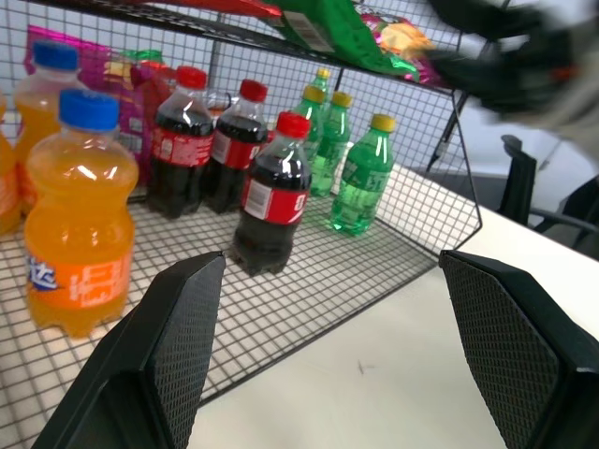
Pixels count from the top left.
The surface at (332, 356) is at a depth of 0.294 m.
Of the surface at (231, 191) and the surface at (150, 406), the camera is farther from the surface at (231, 191).
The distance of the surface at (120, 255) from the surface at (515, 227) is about 0.740 m.
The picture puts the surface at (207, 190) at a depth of 0.423 m.
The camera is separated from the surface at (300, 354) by 0.286 m.
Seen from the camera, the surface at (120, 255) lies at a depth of 0.231 m.
